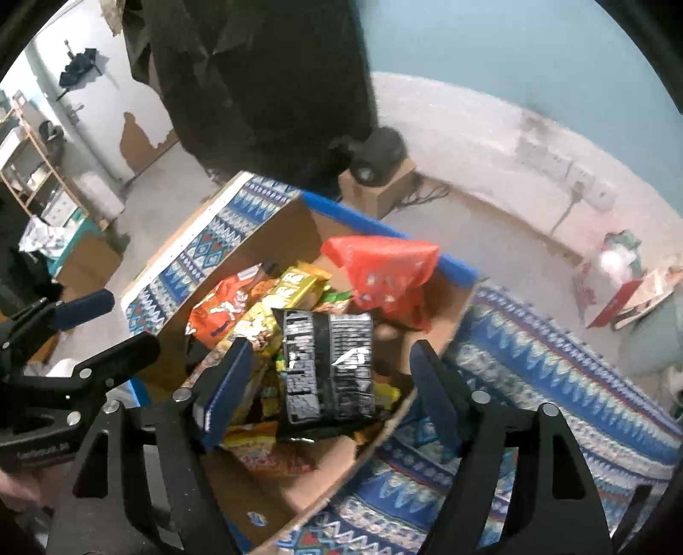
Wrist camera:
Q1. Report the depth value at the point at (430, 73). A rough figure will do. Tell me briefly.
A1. The distance between the lens and the point at (430, 73) is 55 cm.

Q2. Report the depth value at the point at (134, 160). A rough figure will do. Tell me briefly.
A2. The distance between the lens and the point at (134, 160) is 169 cm.

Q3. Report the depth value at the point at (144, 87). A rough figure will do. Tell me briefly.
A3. The distance between the lens and the point at (144, 87) is 135 cm.

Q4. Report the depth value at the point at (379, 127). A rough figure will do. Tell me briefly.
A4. The distance between the lens and the point at (379, 127) is 83 cm.

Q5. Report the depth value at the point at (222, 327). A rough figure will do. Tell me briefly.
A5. The distance between the lens and the point at (222, 327) is 26 cm.

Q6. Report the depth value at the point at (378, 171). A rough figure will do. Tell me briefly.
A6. The distance between the lens and the point at (378, 171) is 75 cm.

